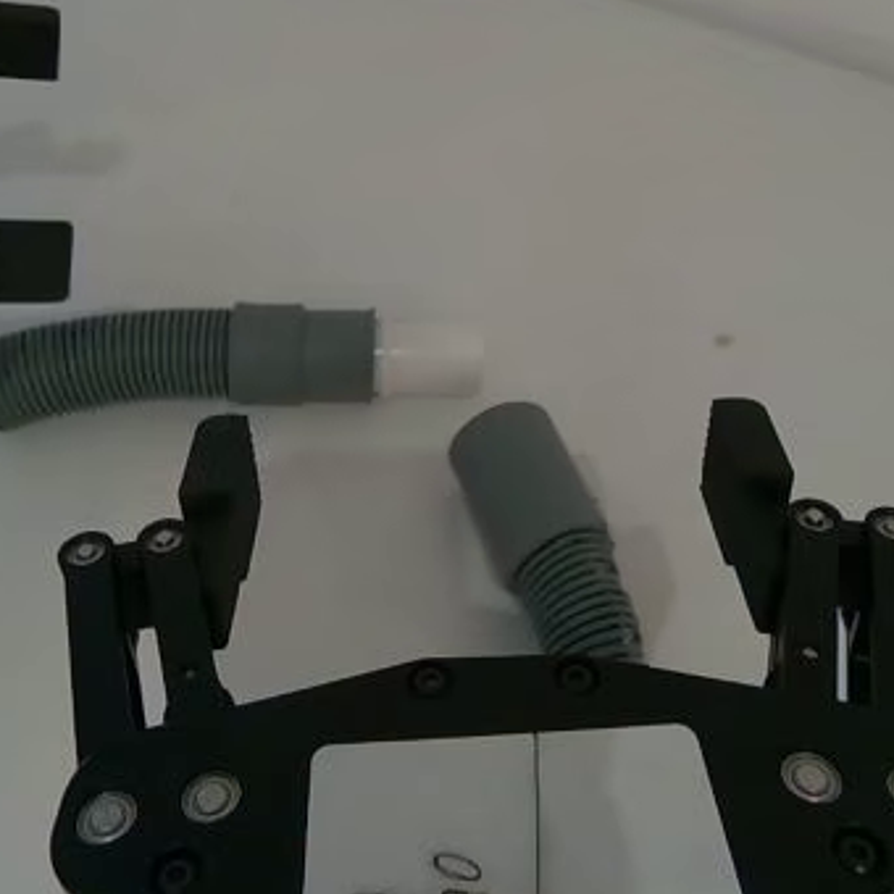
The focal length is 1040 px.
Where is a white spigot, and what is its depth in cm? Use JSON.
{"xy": [419, 358], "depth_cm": 27.4}
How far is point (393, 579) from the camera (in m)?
0.242
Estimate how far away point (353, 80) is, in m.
0.371
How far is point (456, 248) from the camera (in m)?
0.313
